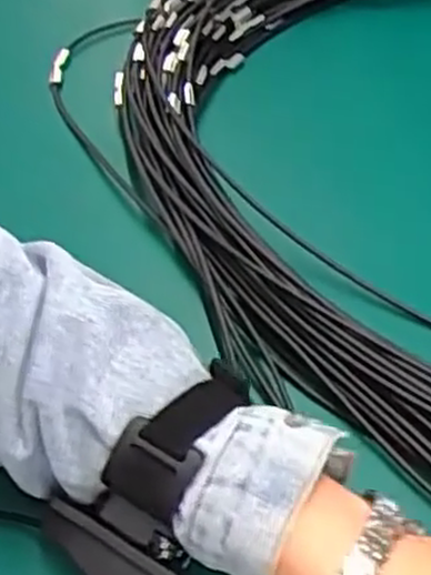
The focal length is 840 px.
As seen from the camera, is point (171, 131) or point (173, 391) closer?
point (173, 391)

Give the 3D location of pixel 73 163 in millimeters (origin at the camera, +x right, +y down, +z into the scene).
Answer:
(-140, -123, 852)

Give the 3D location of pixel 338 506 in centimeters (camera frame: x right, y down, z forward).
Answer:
(4.7, 8.4, 32.0)

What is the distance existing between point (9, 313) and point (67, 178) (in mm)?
527

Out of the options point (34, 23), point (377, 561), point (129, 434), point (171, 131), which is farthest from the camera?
point (34, 23)

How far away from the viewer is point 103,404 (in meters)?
0.339

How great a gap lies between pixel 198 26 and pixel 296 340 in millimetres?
256

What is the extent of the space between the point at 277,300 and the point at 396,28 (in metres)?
0.296

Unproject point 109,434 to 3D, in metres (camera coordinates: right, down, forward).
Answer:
(-0.042, 0.058, 0.335)

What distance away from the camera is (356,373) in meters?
0.424

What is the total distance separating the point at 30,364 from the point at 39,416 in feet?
0.069

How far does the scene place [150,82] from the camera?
0.539m

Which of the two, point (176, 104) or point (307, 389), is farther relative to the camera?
point (176, 104)

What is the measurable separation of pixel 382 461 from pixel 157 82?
0.911 ft

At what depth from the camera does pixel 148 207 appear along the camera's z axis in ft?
1.621

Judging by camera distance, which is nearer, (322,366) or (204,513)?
(204,513)

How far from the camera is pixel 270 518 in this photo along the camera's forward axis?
12.13 inches

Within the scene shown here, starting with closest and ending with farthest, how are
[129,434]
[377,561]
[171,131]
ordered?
[377,561] < [129,434] < [171,131]

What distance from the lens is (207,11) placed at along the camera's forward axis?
0.589 meters

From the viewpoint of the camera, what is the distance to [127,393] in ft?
1.119

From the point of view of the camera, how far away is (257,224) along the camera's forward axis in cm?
48.0

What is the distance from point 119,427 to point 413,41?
1.411 feet

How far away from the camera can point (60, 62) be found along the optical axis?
1.964ft
